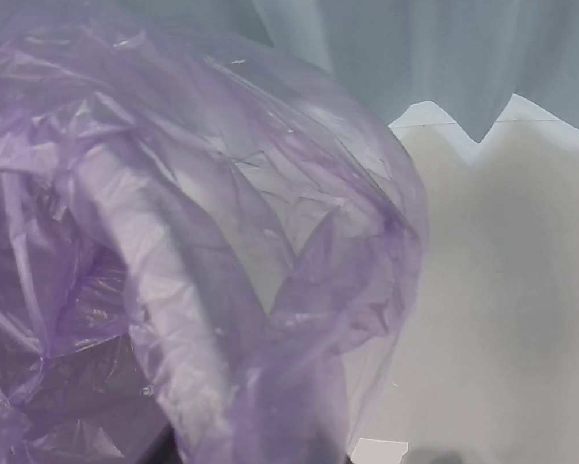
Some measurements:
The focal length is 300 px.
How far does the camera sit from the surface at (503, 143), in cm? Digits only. 43.5
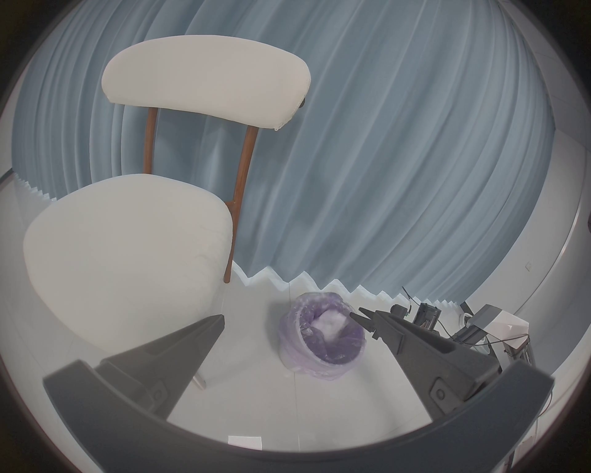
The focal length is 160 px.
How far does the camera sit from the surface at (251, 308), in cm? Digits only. 63.2
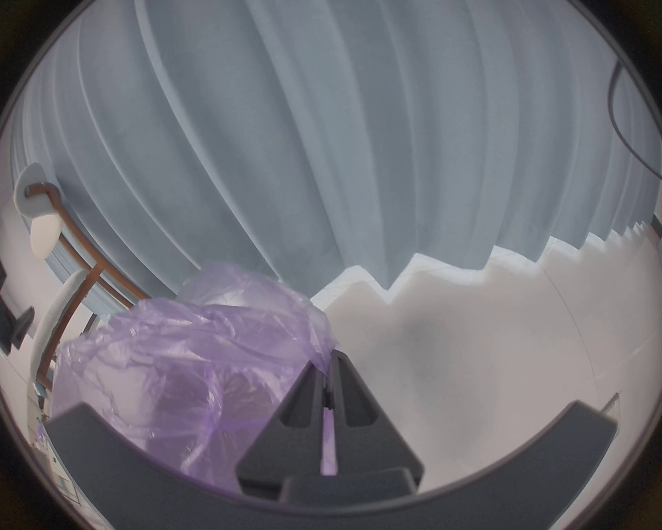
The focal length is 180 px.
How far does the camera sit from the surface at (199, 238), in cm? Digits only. 32.5
